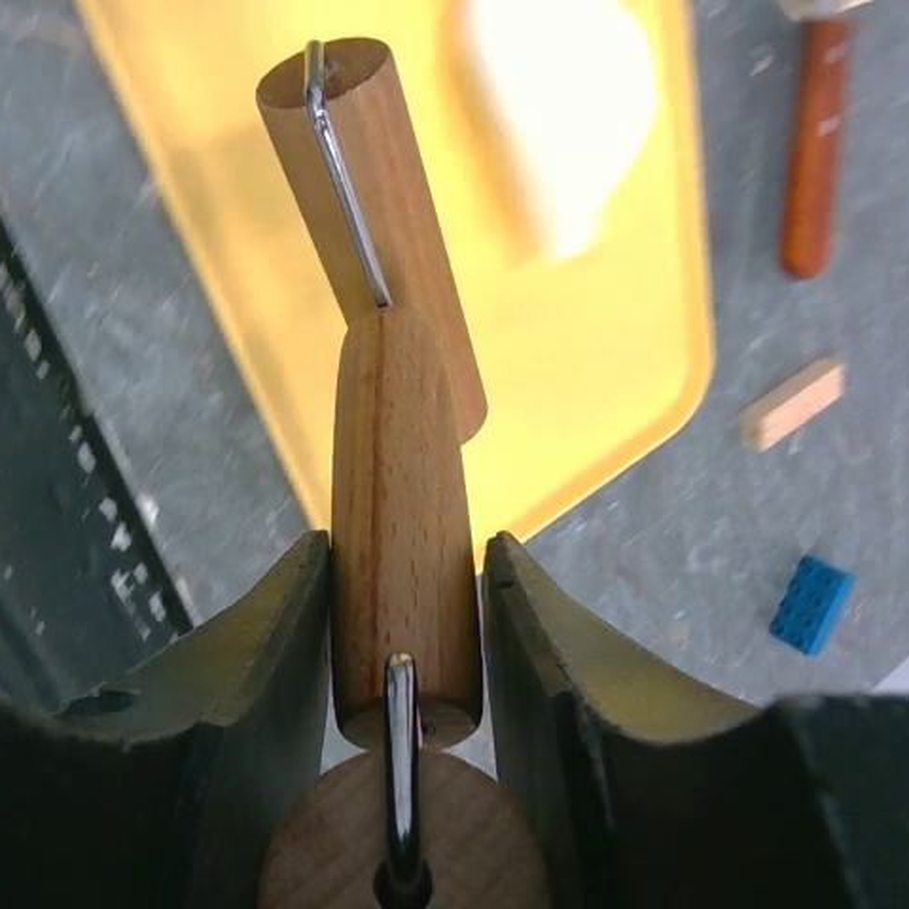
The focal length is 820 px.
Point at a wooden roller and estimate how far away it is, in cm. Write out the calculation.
Pixel: (400, 519)
Opposite edges: (332, 530), (468, 523)
Size in pixels = sqrt((468 - 332)^2 + (530 - 523)^2) = 136 px
Physical size ≈ 2.3 cm
Distance = focal length * physical size / size in pixels = 820 * 2.3 / 136 = 13.9 cm
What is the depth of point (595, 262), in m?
0.362
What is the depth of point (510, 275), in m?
0.341
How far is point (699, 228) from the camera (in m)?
0.378
